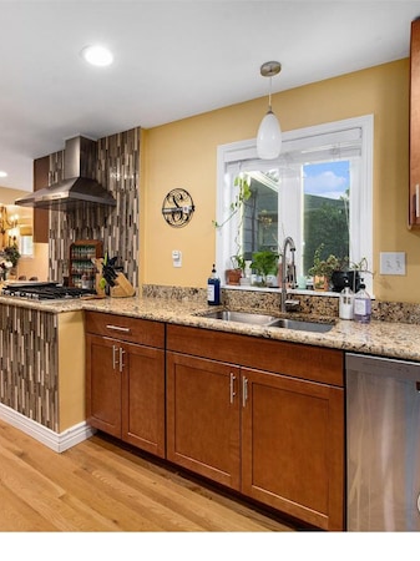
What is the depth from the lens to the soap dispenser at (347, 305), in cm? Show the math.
Edge pixels: (346, 287), (345, 320)
True size across the line of sight ~ 17.8 cm
Size in the image = sqrt((346 - 345)**2 + (320 - 287)**2) = 33 px
Focal length ~ 350 px
Depth = focal length * true size / size in the image = 350 * 17.8 / 33 = 188.8 cm
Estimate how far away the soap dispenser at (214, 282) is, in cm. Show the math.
Edge pixels: (213, 263), (213, 306)
True size across the line of sight ~ 28.7 cm
Size in the image = 306 - 263 = 43 px
Depth = focal length * true size / size in the image = 350 * 28.7 / 43 = 233.6 cm
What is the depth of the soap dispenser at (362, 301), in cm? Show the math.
Edge pixels: (362, 283), (362, 323)
True size across the line of sight ~ 20.6 cm
Size in the image = 323 - 283 = 40 px
Depth = focal length * true size / size in the image = 350 * 20.6 / 40 = 180.3 cm
